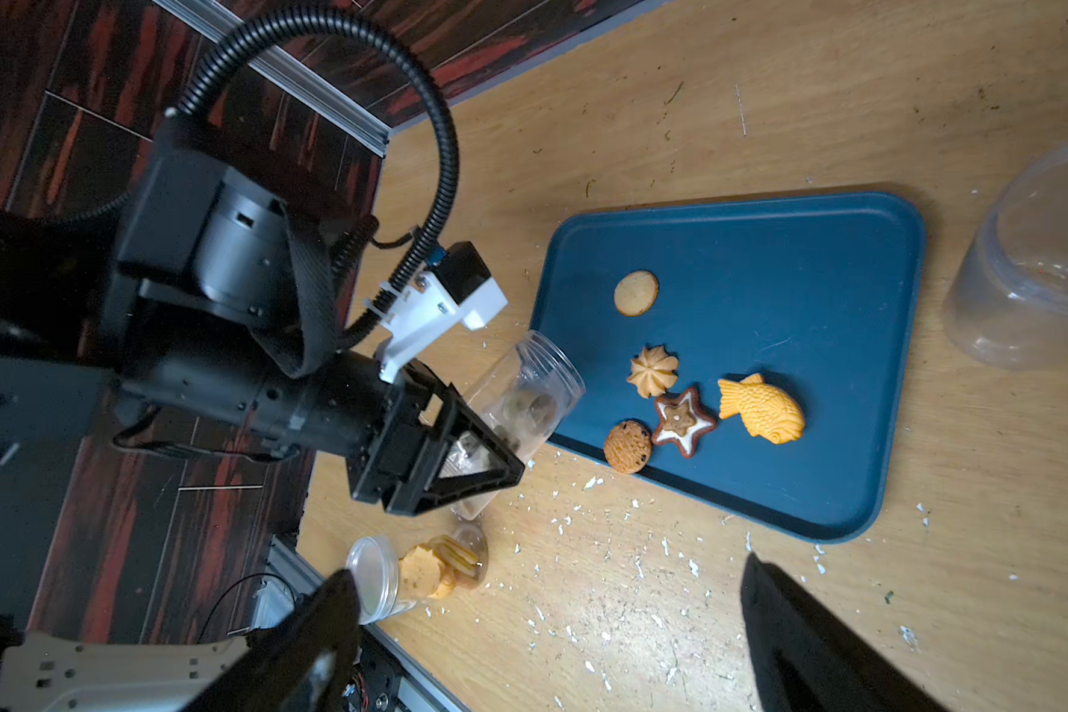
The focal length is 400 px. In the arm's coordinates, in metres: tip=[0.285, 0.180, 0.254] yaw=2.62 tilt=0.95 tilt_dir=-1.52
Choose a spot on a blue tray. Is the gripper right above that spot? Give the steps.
Blue tray: at (775, 282)
Going straight down, the gripper lands at: (757, 524)
Error right in the image ≈ 0.034 m
Error up in the image ≈ 0.162 m
Image right, in the arm's axes = (cos(yaw), sin(yaw)) = (cos(2.62), sin(2.62)) = (-0.867, 0.498)
Image up, in the arm's axes = (-sin(yaw), cos(yaw)) = (-0.498, -0.867)
Move = error right * image right + error up * image up = 0.034 * (-0.867, 0.498) + 0.162 * (-0.498, -0.867) = (-0.110, -0.124) m
New position = tip + move = (0.285, 0.180) + (-0.110, -0.124) = (0.175, 0.056) m
Length of the move = sqrt((-0.110)^2 + (-0.124)^2) = 0.166 m
Lined up (within 0.02 m)? 0.166 >= 0.02, so no
